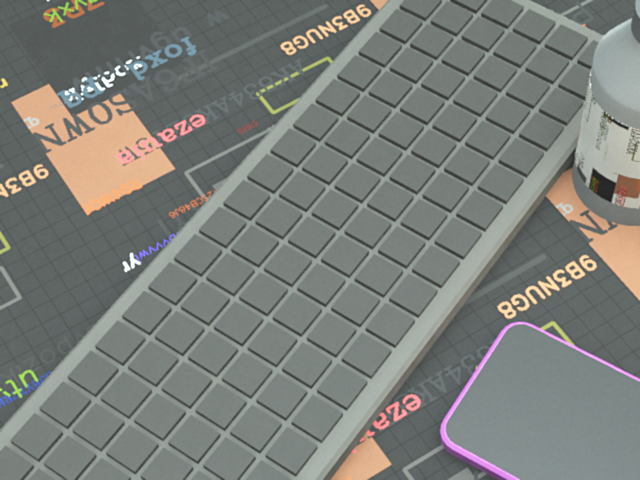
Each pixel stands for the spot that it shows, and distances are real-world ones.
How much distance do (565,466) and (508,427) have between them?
3.0 centimetres

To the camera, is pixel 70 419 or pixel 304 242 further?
pixel 304 242

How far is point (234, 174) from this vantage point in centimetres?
73.2

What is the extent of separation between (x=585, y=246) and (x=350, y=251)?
0.114m

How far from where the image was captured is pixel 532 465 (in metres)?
0.648

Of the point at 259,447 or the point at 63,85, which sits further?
the point at 63,85

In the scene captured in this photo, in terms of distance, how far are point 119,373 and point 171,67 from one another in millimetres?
190

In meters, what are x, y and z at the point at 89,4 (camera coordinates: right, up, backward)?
(-0.125, 0.127, -0.816)

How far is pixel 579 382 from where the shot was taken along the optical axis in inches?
26.37

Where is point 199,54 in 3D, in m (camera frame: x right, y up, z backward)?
(-0.063, 0.097, -0.794)

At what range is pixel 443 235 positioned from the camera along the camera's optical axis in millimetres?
705

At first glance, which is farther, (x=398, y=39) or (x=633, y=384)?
(x=398, y=39)

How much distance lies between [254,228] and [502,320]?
12.3 cm

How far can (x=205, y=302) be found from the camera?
688 mm

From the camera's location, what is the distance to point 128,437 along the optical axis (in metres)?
0.651

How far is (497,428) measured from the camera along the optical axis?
65.8cm

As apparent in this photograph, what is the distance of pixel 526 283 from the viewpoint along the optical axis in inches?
27.92
